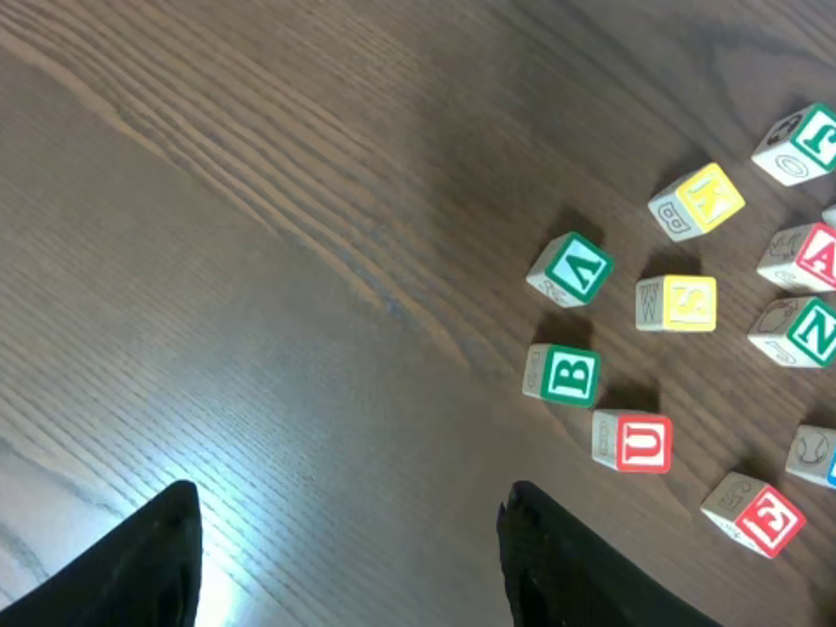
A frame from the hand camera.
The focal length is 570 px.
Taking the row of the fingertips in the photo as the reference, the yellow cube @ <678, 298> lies above it.
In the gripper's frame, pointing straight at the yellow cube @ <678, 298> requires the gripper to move down.
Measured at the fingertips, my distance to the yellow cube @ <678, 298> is 28.6 cm.
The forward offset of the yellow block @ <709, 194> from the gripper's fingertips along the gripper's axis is 24.1 cm.
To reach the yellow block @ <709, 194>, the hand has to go right.
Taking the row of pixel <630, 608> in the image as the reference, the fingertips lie above it.
